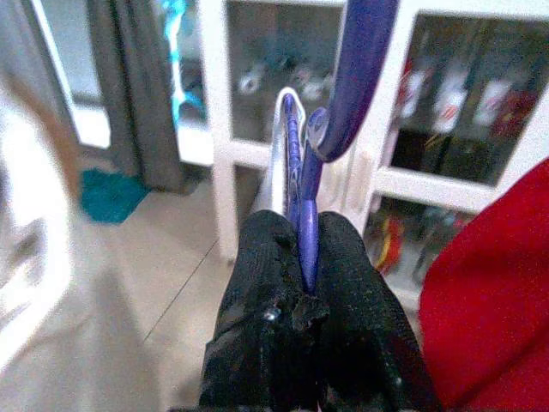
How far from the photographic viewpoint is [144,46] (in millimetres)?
1028

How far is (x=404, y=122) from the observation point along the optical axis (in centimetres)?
70.9

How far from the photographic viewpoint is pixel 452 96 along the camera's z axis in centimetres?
66.4

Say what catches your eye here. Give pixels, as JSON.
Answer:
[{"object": "hook", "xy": [360, 69]}, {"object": "blue hanger", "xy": [302, 231]}]

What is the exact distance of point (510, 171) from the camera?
0.658m

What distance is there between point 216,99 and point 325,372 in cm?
78.3

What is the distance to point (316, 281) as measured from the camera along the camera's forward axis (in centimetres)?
7.2

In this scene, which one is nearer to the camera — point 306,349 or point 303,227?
point 306,349

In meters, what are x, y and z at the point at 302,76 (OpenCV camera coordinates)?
(0.058, -0.261, 0.725)

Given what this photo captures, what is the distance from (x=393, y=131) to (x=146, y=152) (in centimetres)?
87.2

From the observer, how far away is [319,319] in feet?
0.202

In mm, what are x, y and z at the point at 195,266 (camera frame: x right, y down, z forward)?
(-244, 198, 1066)

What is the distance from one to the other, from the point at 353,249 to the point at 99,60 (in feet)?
4.038

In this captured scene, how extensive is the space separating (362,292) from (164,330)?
37.06 inches

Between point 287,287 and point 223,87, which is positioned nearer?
point 287,287

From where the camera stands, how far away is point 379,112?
684 millimetres

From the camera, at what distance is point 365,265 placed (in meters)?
0.072

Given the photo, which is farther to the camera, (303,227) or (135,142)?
(135,142)
